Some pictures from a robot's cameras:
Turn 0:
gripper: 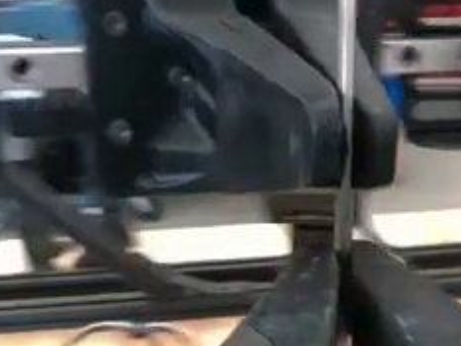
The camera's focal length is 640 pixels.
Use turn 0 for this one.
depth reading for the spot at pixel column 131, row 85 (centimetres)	14.2
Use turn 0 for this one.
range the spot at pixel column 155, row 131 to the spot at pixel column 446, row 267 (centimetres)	54.1
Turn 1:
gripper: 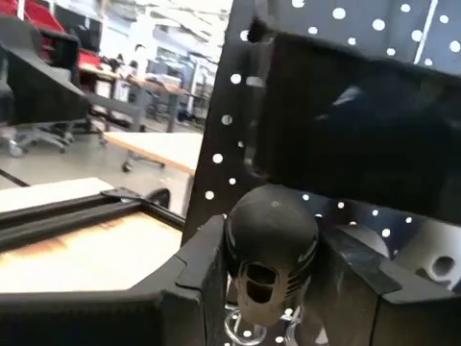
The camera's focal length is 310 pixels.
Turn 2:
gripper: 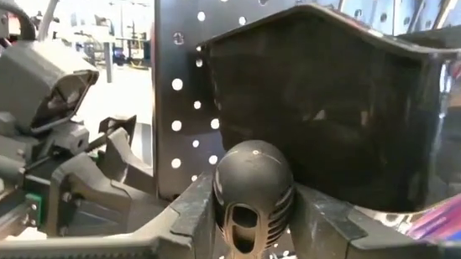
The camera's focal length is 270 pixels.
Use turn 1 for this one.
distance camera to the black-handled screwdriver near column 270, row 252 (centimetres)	7.9
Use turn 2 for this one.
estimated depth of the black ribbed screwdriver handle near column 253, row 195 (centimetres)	8.0
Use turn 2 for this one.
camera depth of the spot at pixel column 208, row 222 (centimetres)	7.4
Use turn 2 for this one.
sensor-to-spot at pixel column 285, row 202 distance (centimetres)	8.4
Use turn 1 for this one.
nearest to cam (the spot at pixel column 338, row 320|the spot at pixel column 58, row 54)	spot at pixel column 338, row 320
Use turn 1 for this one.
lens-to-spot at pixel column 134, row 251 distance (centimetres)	45.8
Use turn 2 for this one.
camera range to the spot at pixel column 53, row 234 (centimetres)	16.0
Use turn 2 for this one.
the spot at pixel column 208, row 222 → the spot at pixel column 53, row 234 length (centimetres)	13.9
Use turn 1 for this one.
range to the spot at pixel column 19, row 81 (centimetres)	14.1
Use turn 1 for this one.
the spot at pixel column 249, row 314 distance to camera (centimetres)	9.2
